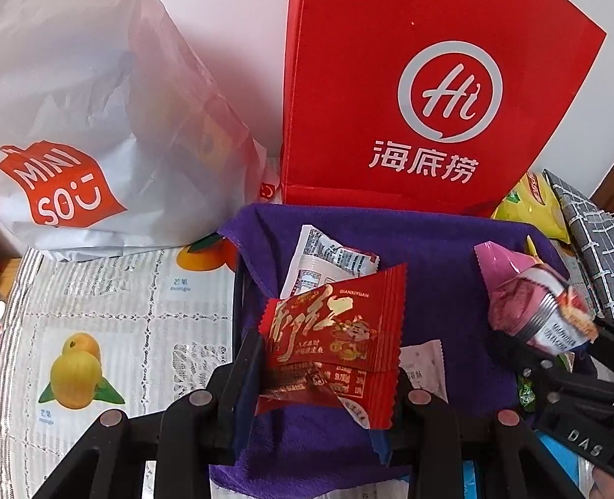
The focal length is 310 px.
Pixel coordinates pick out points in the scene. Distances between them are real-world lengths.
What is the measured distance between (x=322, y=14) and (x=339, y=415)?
0.827ft

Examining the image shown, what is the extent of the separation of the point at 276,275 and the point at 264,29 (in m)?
0.228

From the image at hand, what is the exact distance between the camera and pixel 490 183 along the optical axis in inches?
9.45

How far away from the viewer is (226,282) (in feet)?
0.789

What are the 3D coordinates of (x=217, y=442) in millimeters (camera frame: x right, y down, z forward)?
(-22, 48, 62)

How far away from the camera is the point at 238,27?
223mm

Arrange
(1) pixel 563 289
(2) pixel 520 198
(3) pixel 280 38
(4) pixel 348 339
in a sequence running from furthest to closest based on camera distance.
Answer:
(2) pixel 520 198 > (3) pixel 280 38 > (1) pixel 563 289 > (4) pixel 348 339

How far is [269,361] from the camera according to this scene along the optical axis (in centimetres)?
10.2

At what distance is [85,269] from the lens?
0.753ft

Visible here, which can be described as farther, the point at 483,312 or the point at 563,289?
the point at 483,312

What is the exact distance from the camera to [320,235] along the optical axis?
0.773 feet

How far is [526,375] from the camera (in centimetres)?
12.2

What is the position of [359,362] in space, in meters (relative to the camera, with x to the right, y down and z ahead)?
(0.015, 0.032, 0.080)

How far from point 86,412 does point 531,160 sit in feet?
1.400

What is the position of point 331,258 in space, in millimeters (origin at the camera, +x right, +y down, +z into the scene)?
(19, 7, 233)

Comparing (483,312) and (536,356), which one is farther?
(483,312)

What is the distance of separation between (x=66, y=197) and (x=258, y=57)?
0.212m

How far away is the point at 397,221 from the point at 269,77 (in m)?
0.190

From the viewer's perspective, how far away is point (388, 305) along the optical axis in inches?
3.48

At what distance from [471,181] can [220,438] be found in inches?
10.43

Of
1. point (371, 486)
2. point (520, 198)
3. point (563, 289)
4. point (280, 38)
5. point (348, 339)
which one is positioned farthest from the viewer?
point (520, 198)

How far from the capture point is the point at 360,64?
0.161 m

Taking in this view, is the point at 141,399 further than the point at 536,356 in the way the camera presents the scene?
Yes
